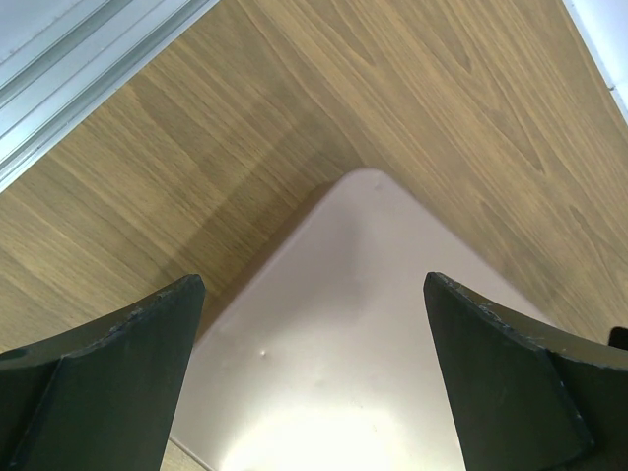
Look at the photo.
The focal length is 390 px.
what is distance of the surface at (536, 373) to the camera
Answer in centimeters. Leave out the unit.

7.4

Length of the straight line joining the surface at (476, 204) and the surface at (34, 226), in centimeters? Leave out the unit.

32.2

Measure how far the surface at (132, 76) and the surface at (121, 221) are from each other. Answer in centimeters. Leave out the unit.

8.7

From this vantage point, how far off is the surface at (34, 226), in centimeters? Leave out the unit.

21.9

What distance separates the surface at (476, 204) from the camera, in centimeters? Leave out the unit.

33.2

